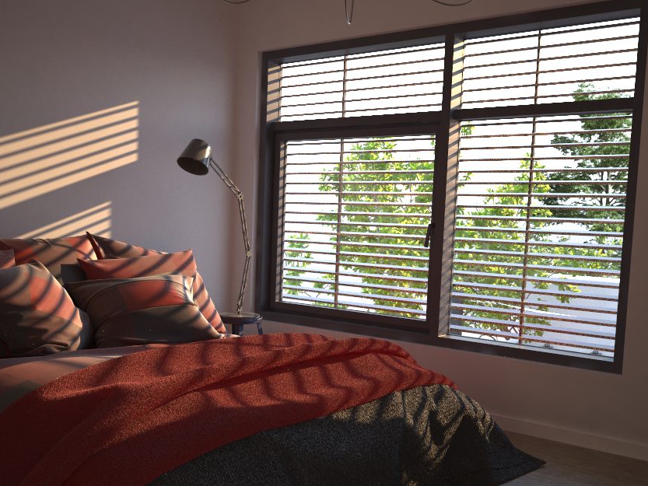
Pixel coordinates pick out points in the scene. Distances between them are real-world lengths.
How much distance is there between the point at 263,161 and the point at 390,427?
2857mm

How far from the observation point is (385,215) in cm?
459

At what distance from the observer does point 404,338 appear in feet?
14.3

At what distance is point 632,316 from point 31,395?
2.82m

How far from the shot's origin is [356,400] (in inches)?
103

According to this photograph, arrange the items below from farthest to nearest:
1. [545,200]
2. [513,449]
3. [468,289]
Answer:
[468,289], [545,200], [513,449]

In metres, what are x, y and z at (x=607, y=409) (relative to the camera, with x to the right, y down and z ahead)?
(1.49, 0.88, 3.54)

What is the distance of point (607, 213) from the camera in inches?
147

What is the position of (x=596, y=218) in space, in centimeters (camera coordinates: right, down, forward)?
(150, -13, 376)

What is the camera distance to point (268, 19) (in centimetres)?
497

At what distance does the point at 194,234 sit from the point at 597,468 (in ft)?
9.84

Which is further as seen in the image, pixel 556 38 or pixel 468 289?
pixel 468 289

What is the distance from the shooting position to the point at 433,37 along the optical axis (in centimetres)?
426

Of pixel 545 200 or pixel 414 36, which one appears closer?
pixel 545 200

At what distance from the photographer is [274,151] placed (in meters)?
5.11

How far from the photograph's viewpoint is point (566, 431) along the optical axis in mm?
3659

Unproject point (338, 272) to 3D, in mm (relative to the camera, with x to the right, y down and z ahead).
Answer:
(99, 208, 4822)

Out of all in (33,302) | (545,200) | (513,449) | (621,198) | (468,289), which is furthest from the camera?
(468,289)

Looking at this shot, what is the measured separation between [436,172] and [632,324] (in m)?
1.49

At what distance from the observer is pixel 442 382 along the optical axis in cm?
318

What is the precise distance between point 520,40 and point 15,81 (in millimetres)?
2829

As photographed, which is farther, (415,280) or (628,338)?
(415,280)

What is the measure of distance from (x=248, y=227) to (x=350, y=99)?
3.87ft
